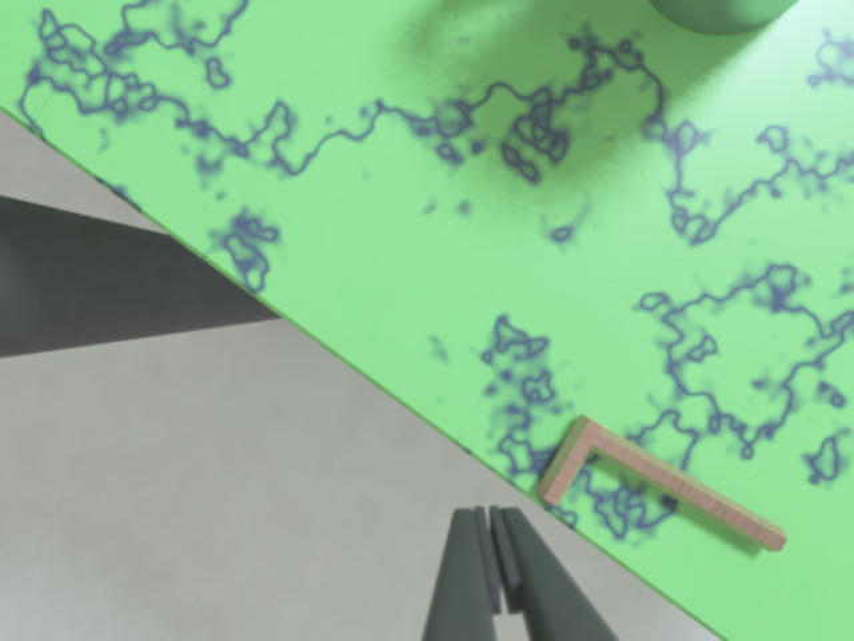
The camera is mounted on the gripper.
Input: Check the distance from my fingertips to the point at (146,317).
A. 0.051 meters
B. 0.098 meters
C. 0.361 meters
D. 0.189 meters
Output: C
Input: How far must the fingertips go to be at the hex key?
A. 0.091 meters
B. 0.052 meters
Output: A
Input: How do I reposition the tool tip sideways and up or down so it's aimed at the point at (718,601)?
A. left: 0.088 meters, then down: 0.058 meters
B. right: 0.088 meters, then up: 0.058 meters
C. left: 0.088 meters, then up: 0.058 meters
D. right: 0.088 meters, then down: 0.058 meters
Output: D
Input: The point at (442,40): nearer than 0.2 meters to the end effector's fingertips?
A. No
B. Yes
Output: B
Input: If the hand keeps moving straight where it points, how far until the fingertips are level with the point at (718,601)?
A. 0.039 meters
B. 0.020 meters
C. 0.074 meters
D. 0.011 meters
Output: C
